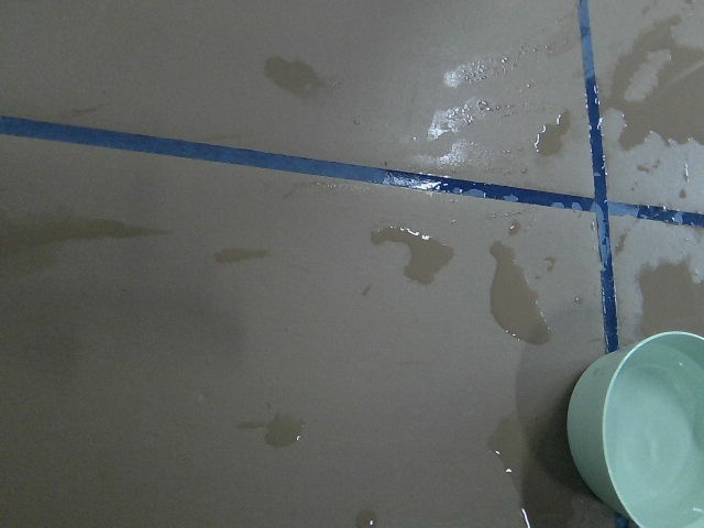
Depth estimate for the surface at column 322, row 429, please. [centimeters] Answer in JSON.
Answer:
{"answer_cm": 27.7}
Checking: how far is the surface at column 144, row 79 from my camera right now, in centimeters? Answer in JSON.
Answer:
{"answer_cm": 28.4}
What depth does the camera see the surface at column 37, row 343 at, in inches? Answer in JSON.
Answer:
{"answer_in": 9.7}
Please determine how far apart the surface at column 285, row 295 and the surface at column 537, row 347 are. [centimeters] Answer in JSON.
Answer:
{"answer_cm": 16.2}
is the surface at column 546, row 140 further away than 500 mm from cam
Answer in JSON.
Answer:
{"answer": false}
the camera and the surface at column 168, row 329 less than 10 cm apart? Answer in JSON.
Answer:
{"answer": false}
